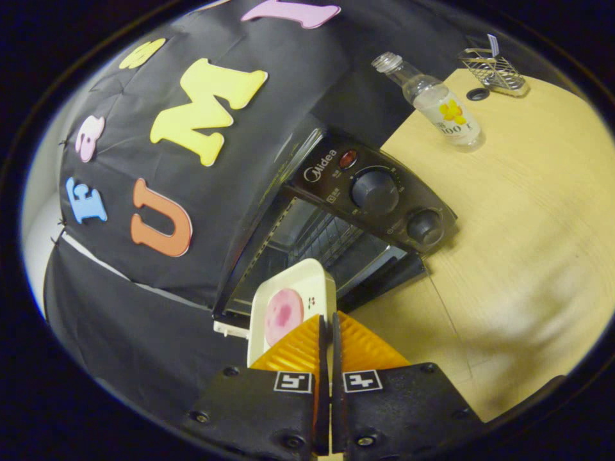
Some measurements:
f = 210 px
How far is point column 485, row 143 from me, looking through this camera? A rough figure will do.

190 mm.

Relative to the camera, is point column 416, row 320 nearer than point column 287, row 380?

No.

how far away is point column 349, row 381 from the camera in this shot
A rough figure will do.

58 mm.

